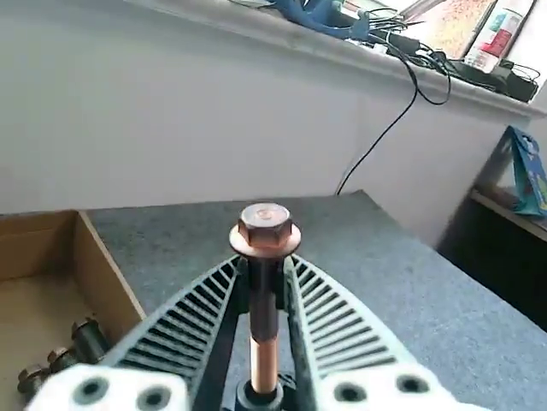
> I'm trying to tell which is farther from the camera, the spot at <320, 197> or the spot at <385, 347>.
The spot at <320, 197>.
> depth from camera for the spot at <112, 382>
About 0.069 m.
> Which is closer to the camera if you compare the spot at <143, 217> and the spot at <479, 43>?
The spot at <143, 217>.
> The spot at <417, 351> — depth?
About 0.413 m.
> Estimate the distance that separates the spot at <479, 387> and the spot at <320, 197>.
About 0.373 m.
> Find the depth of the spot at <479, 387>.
About 0.395 m.
